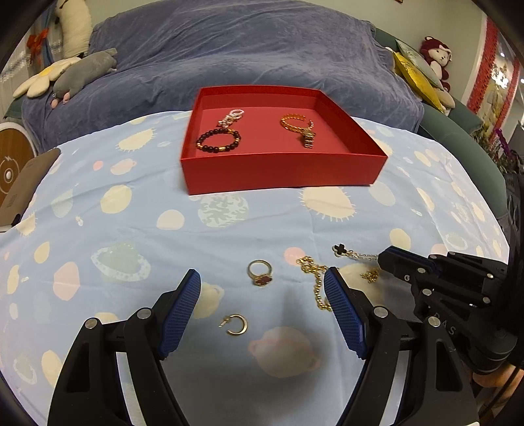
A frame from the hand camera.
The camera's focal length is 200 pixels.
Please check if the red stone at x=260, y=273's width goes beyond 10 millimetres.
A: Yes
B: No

A: Yes

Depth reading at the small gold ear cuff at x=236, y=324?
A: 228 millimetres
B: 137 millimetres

B: 137 millimetres

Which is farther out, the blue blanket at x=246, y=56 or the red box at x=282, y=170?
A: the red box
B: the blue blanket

B: the blue blanket

